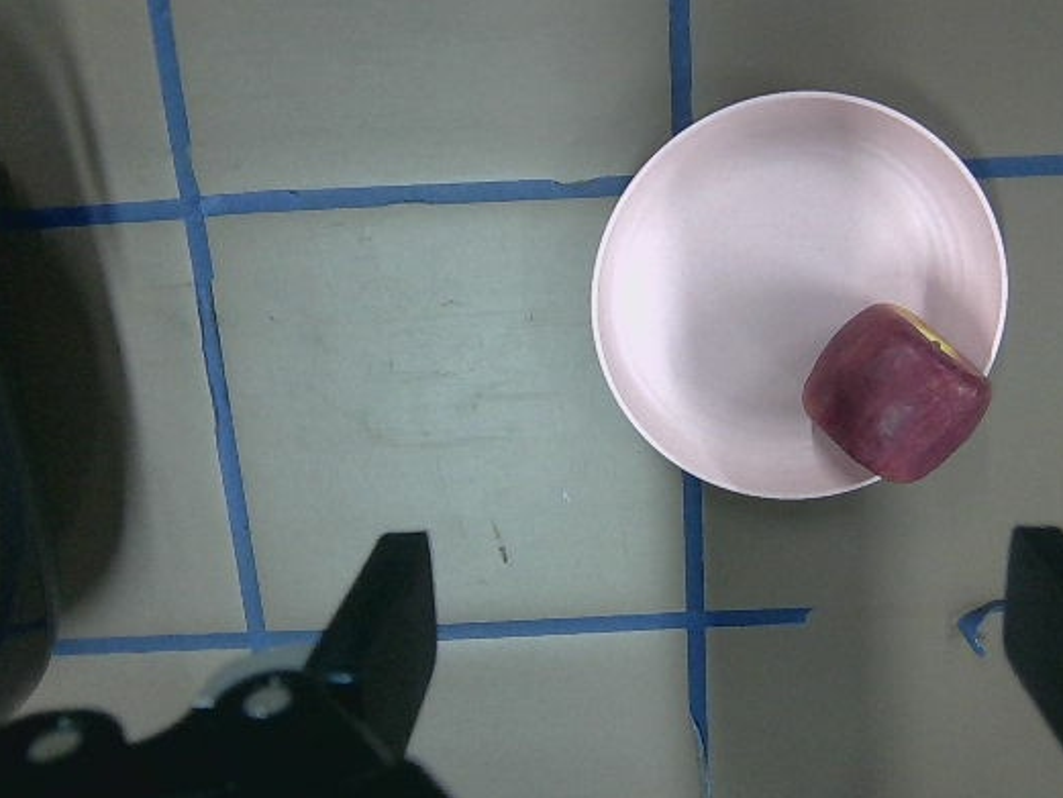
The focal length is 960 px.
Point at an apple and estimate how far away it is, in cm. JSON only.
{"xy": [892, 394], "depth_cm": 41.2}
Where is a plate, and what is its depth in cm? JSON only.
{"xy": [798, 211], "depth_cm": 46.3}
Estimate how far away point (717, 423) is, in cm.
48.3
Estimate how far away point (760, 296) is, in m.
0.47
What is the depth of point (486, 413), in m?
0.49
